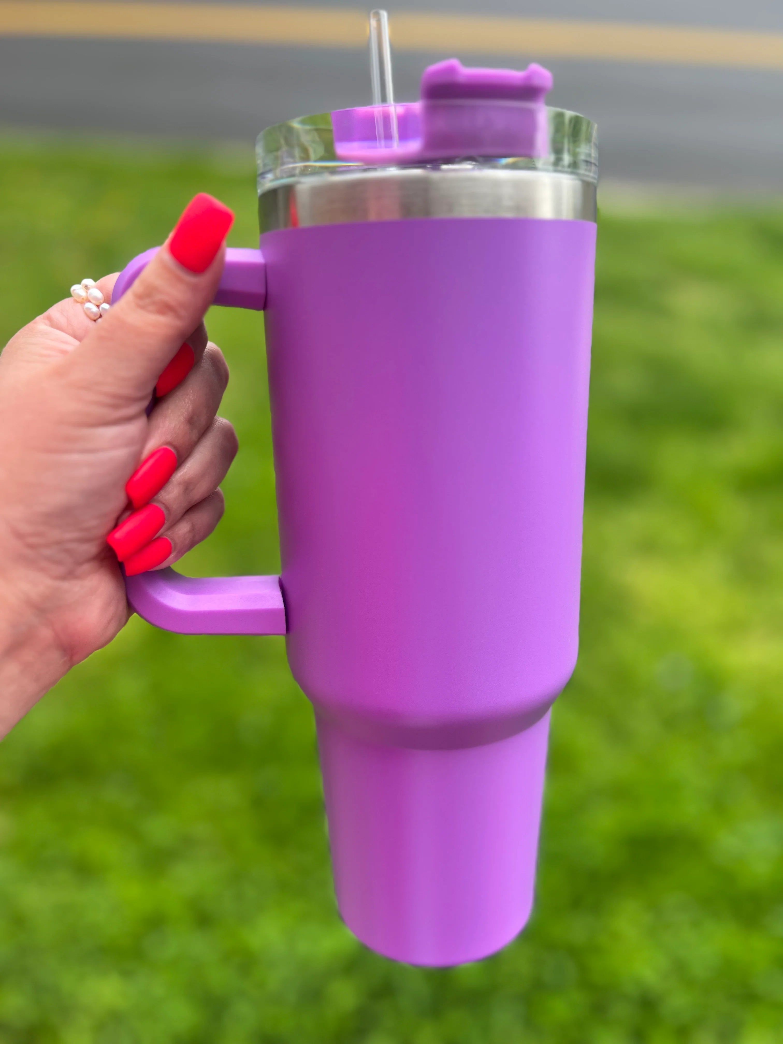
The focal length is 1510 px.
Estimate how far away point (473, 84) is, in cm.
41.9
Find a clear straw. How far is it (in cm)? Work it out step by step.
Location: (382, 75)
Edges: (377, 11), (393, 147)
Size in the image = √((393 − 377)² + (147 − 11)²) = 137 px
Physical size ≈ 4.2 cm
Distance = focal length × physical size ÷ size in the image = 1510 × 4.2 ÷ 137 = 46.3 cm
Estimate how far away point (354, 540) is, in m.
0.453
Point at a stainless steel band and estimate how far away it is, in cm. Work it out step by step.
Location: (424, 195)
Edges: (258, 202), (593, 189)
Size in the image = √((593 − 258)² + (202 − 189)²) = 335 px
Physical size ≈ 9.5 cm
Distance = focal length × physical size ÷ size in the image = 1510 × 9.5 ÷ 335 = 42.8 cm
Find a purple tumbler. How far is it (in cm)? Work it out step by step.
Location: (422, 481)
Edges: (422, 964), (434, 68)
Size in the image = √((434 − 422)² + (964 − 68)²) = 896 px
Physical size ≈ 26.7 cm
Distance = focal length × physical size ÷ size in the image = 1510 × 26.7 ÷ 896 = 45.0 cm
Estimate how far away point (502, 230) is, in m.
0.429
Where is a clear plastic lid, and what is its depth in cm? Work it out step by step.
Location: (321, 157)
Edges: (256, 153), (597, 147)
Size in the image = √((597 − 256)² + (153 − 147)²) = 341 px
Physical size ≈ 10.1 cm
Distance = focal length × physical size ÷ size in the image = 1510 × 10.1 ÷ 341 = 44.7 cm
